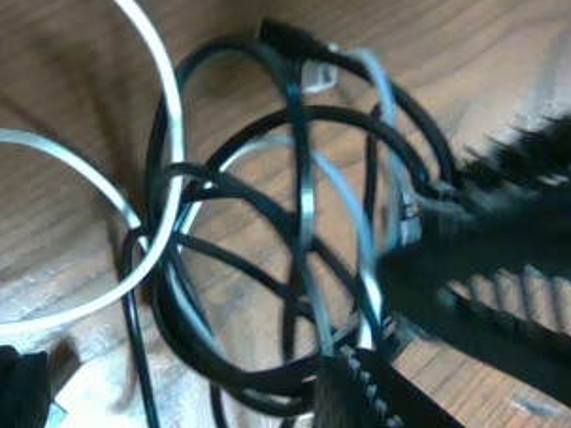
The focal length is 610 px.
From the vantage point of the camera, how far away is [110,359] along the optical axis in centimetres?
18.4

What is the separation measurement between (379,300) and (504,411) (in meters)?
0.177

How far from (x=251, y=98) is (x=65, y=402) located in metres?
0.114

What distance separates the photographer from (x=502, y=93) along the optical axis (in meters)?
0.282

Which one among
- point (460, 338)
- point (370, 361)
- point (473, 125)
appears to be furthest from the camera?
point (473, 125)

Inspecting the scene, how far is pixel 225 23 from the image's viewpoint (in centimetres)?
20.3

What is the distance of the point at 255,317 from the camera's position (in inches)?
8.41

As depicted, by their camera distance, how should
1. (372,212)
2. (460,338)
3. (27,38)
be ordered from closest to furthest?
1. (460,338)
2. (27,38)
3. (372,212)

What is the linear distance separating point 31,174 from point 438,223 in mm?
111

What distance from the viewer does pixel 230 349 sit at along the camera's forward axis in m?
0.208

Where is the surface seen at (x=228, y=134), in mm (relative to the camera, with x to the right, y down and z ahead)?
(-19, -27, 205)

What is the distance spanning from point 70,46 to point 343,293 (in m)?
0.129

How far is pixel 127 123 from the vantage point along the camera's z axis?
0.184 m

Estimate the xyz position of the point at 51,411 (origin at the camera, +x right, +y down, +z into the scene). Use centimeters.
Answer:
(-6.8, 5.8, 17.4)

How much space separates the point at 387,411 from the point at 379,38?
0.188 meters

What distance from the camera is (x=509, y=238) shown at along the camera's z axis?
0.366 feet

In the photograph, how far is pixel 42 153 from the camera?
17.0cm

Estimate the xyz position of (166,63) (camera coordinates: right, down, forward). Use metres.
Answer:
(-0.037, -0.047, 0.185)

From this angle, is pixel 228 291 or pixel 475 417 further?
pixel 475 417

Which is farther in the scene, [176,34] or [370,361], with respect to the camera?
[176,34]

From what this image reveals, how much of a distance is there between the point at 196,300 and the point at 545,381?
0.354 ft

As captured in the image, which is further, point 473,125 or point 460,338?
point 473,125

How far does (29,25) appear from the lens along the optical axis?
16.6cm
